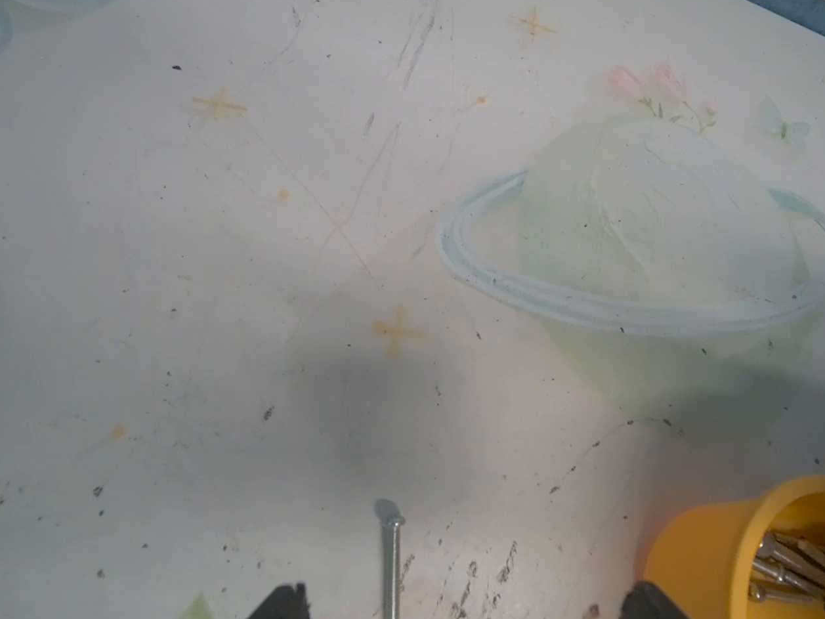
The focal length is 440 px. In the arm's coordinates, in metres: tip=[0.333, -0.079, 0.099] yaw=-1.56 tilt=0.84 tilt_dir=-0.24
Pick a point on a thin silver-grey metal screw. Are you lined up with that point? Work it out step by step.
Thin silver-grey metal screw: at (391, 523)
Spot straight below the gripper: (402, 550)
Gap right in the picture ~ -0.005 m
Gap up in the picture ~ 0.010 m
Picture right, in the arm's axes = (cos(yaw), sin(yaw)) = (cos(-1.56), sin(-1.56)) = (0.011, -1.000)
Picture up, in the arm's axes = (-sin(yaw), cos(yaw)) = (1.000, 0.011)
Move = gap right * picture right + gap up * picture up = -0.005 * (0.011, -1.000) + 0.010 * (1.000, 0.011) = (0.010, 0.005) m
Target = tip + move = (0.333, -0.079) + (0.010, 0.005) = (0.343, -0.074) m
Distance to move = sqrt(0.010**2 + 0.005**2) = 0.011 m
Lined up (within 0.02 m)? 0.011 < 0.02, so yes
